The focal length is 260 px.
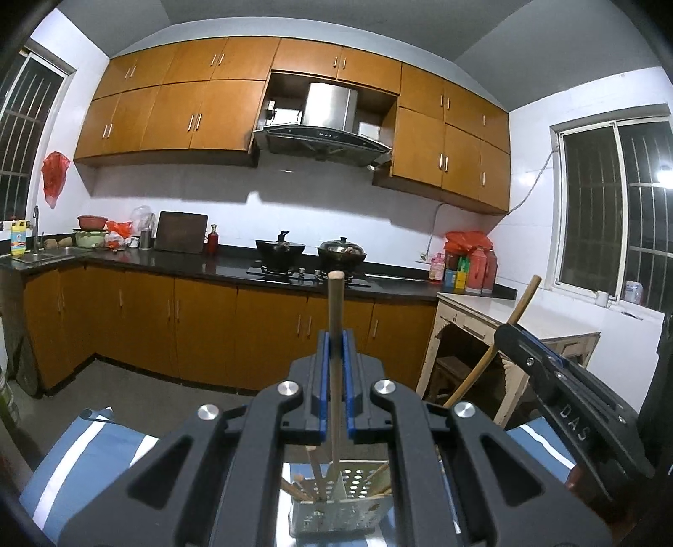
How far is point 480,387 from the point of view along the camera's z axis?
116.5cm

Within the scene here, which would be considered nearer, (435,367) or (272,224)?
(435,367)

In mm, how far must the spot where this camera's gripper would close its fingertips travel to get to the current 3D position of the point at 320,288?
1249

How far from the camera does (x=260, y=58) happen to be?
4.094ft

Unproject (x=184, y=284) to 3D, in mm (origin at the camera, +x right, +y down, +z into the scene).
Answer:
(-827, 55, 1236)

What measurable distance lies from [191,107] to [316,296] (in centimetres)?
148.7

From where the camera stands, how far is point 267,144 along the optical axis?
1567mm

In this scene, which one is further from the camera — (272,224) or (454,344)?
(272,224)

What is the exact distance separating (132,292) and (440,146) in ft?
7.308

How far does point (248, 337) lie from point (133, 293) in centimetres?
77.2

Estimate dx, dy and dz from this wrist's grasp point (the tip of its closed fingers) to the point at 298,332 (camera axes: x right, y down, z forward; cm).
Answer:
(-20.7, 28.4, 126.6)

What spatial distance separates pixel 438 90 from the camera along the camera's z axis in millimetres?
1493

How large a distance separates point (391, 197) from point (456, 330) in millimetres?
1114

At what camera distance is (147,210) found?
5.183ft

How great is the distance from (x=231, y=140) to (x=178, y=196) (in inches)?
27.20

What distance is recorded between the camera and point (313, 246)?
189.4 centimetres

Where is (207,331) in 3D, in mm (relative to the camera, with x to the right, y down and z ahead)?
(-719, 319, 1304)

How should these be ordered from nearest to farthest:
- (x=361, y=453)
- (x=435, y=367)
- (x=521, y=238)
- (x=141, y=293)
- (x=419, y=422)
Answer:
(x=419, y=422) < (x=361, y=453) < (x=141, y=293) < (x=435, y=367) < (x=521, y=238)

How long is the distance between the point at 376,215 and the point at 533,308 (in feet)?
4.416

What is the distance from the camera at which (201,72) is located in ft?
3.898

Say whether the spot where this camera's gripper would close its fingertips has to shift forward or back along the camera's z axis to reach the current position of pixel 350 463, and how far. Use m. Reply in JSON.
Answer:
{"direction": "forward", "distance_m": 0.135}

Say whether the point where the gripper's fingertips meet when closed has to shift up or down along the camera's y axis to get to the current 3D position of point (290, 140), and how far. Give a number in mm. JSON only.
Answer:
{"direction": "up", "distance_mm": 875}

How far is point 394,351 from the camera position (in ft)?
4.973

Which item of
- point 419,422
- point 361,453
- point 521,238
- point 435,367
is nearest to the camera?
point 419,422

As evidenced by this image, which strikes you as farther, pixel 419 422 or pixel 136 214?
pixel 136 214

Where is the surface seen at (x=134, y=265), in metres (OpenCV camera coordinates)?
(-1.165, -0.054, 1.164)

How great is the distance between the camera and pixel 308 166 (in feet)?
5.916
